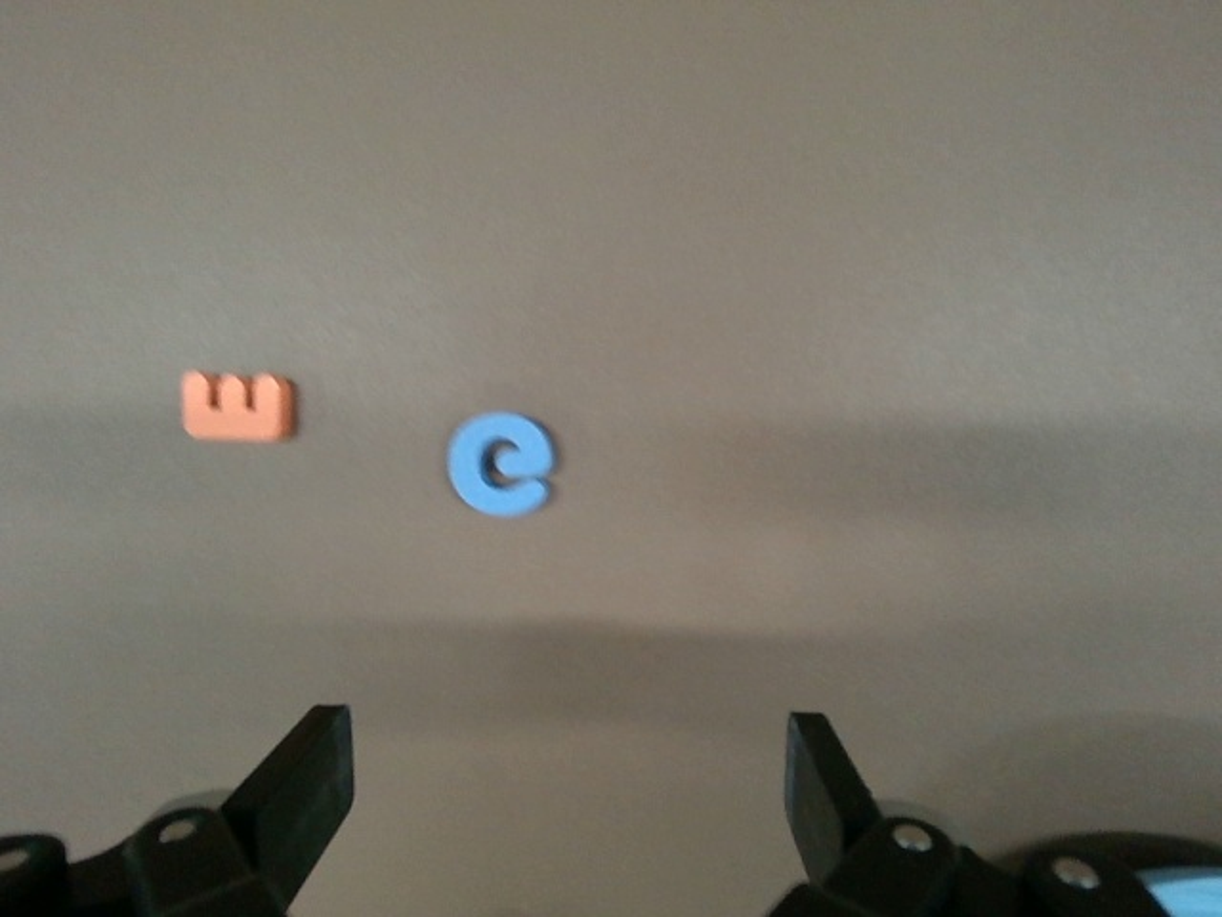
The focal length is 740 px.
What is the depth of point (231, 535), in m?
0.243
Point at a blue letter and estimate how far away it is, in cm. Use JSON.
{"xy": [503, 457], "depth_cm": 23.0}
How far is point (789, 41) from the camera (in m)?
0.223
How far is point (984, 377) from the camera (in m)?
0.230
